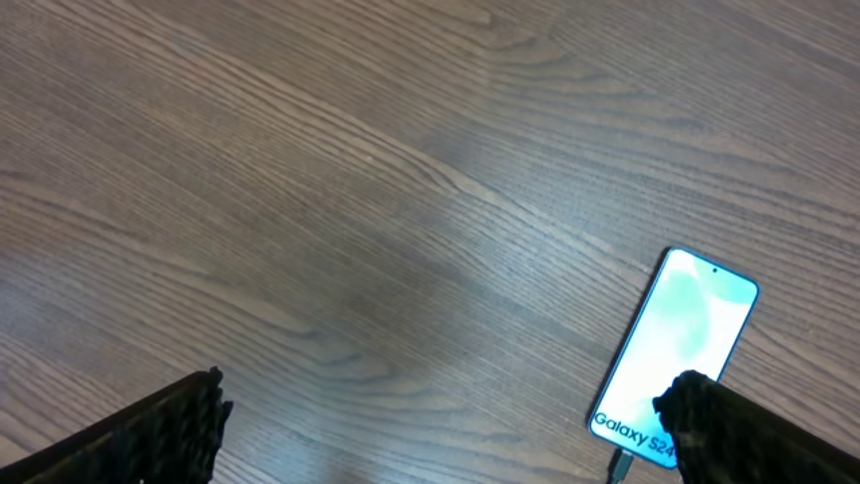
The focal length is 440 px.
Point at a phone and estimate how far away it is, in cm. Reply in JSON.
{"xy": [700, 300], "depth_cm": 33.0}
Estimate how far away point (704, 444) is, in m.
0.083
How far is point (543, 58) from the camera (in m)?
0.341
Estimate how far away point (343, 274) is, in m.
0.343
